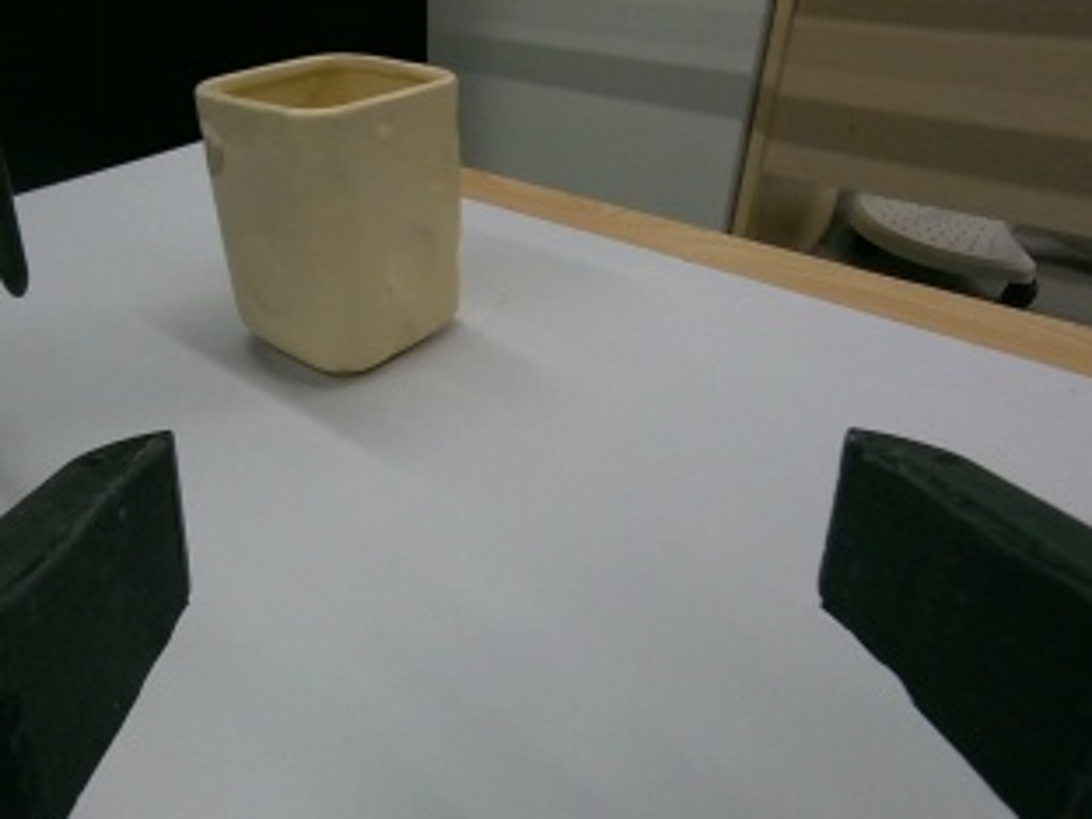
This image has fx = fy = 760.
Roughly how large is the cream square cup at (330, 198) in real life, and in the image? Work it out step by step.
Physical span ~ 13.8 cm
Edges: (325, 57), (338, 372)
Span in pixels = sqrt((338 - 325)**2 + (372 - 57)**2) = 315 px
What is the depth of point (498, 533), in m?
0.25
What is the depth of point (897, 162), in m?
1.24
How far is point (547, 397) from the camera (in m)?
0.31
